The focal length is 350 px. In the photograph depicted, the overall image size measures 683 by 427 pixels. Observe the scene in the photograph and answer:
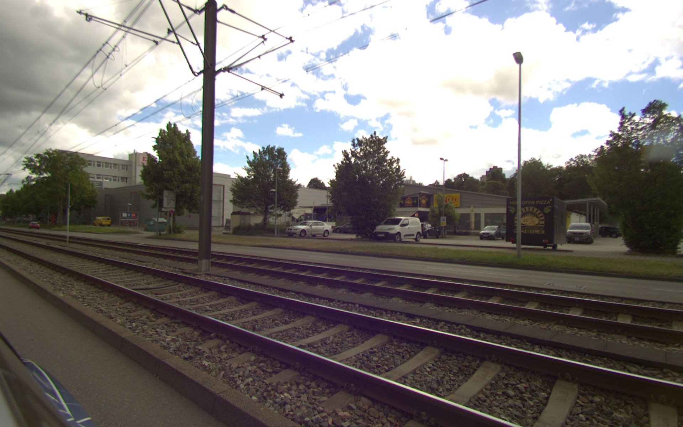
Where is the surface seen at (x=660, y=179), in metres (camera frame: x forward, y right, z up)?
(16.93, 15.45, 1.53)

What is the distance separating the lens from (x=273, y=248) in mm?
23515

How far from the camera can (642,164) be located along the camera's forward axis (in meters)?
15.9

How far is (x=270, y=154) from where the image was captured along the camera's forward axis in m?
35.5

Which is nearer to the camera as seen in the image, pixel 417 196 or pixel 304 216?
pixel 304 216

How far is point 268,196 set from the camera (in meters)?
33.9

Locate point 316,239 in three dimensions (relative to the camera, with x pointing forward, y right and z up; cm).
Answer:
(2858, -162, -211)

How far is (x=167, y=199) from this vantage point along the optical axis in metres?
36.8

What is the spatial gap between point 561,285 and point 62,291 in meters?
11.1

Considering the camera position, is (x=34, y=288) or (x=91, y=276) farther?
(x=91, y=276)

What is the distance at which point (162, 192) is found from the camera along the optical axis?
37.0 meters

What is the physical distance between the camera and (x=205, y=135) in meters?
9.68

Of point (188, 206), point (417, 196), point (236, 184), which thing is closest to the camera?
point (236, 184)

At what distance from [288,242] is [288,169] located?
41.4ft

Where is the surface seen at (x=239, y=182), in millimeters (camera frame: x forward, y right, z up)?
(37075, -10076, 3016)

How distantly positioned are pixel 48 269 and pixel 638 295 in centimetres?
1525

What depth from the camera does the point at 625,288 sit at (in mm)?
8521

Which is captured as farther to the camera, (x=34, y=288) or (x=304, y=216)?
(x=304, y=216)

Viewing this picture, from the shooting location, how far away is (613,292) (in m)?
7.90

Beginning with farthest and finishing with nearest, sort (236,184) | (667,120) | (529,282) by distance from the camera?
(236,184) > (667,120) > (529,282)

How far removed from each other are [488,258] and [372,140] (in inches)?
588

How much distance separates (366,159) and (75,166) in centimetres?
6793

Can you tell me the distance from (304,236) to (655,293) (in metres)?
24.9
